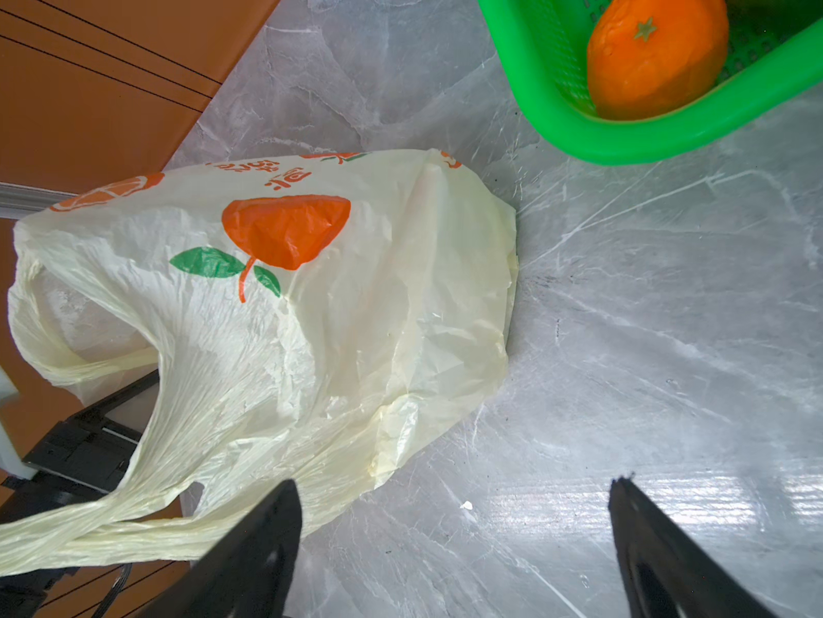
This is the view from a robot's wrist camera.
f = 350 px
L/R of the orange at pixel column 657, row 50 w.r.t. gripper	Right
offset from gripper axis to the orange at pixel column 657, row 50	Right 4.0 in, then up 4.5 in
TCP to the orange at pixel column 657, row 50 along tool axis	5.7 in
